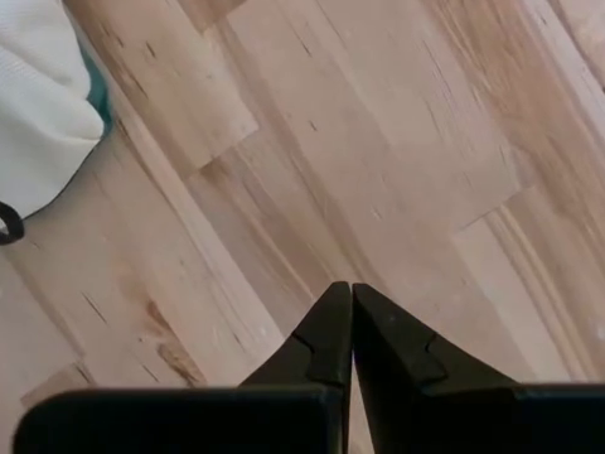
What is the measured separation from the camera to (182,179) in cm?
19.1

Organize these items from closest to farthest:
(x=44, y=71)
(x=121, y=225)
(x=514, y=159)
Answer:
(x=44, y=71) < (x=514, y=159) < (x=121, y=225)

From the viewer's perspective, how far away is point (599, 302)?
0.175 m

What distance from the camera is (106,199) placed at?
0.196 m

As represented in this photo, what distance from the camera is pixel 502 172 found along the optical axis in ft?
0.575

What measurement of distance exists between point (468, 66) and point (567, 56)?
42 millimetres

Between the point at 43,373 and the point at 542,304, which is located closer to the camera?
the point at 542,304

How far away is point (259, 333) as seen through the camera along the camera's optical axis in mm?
192

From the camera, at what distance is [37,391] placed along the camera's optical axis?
8.15 inches

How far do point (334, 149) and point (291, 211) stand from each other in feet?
0.111

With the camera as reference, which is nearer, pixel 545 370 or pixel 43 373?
pixel 545 370

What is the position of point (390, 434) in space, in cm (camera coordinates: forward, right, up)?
(7.0, 1.5, -3.6)

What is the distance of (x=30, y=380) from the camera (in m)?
0.207

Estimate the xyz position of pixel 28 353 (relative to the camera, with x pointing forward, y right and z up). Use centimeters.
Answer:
(20.6, -13.6, -6.3)

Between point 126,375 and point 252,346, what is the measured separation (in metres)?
0.065

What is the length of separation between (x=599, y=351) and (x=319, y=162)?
0.499ft

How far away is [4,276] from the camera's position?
20.4cm

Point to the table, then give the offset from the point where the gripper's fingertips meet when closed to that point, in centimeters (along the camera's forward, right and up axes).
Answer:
(348, 227), offset (7.6, 0.6, 1.8)
